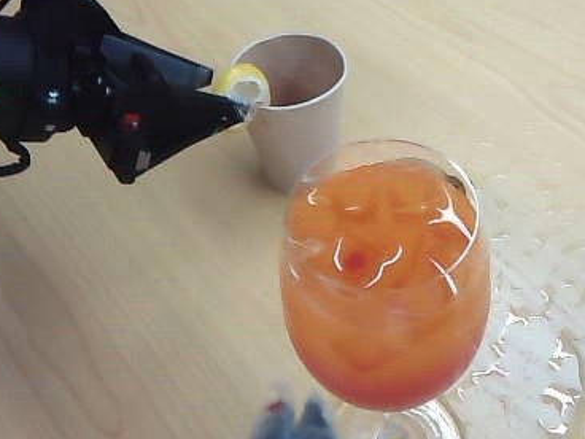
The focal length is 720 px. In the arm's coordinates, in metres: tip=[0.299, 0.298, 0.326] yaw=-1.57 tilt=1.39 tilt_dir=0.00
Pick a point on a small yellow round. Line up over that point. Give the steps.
Small yellow round: pixel (244, 85)
Going straight down, the gripper lands: below the image
Offset right in the image ~ -0.073 m
Offset up in the image ~ 0.291 m
Image right, in the arm's axes = (cos(yaw), sin(yaw)) = (cos(-1.57), sin(-1.57)) = (0.001, -1.000)
Image up, in the arm's axes = (-sin(yaw), cos(yaw)) = (1.000, 0.001)
Move = offset right * image right + offset up * image up = -0.073 * (0.001, -1.000) + 0.291 * (1.000, 0.001) = (0.291, 0.073) m
New position = tip + move = (0.299, 0.298) + (0.291, 0.073) = (0.590, 0.371) m
Distance to move = sqrt(0.291**2 + 0.073**2) = 0.300 m
Already lined up (within 0.02 m)? 0.300 >= 0.02, so no
